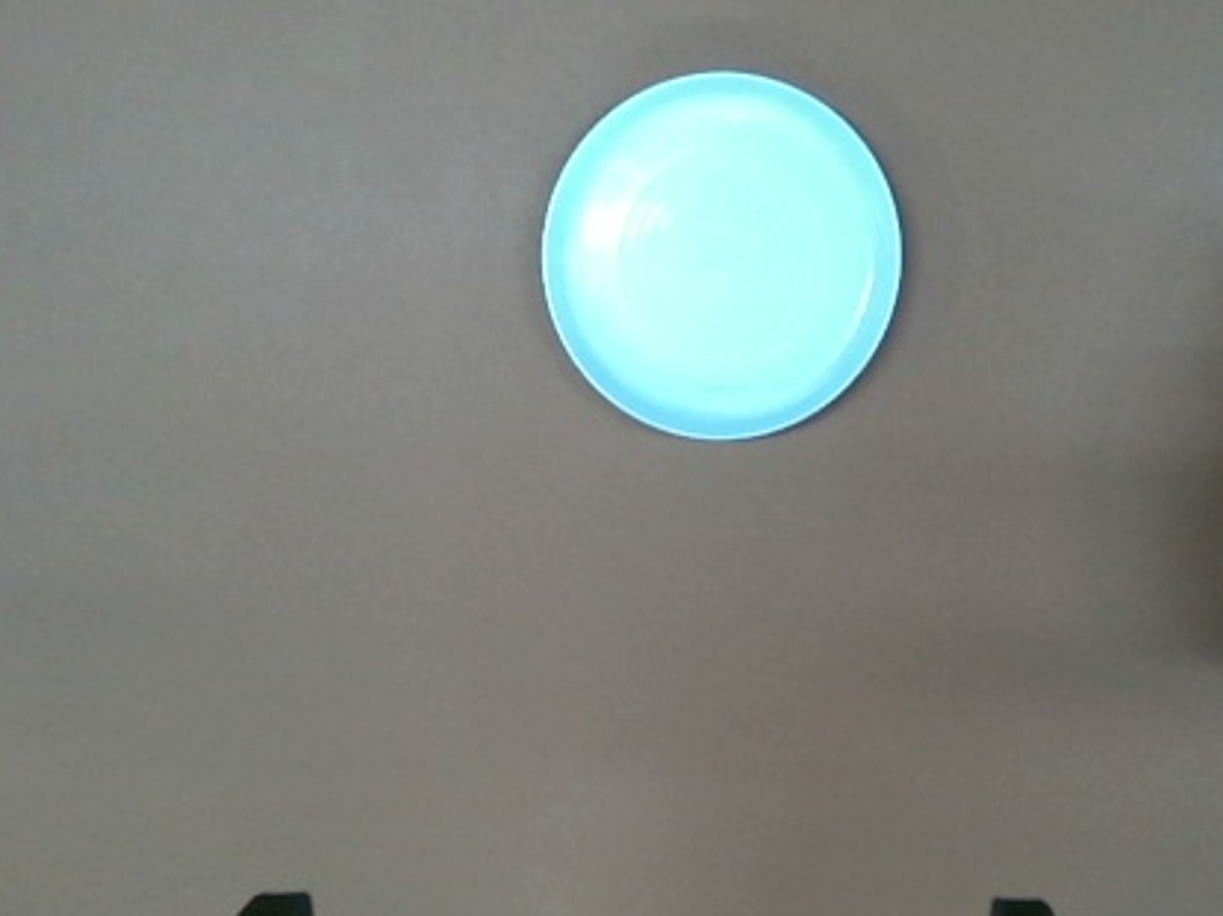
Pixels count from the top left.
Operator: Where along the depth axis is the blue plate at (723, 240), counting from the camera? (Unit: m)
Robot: 0.596 m.
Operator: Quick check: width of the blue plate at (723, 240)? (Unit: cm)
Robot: 18.5 cm.
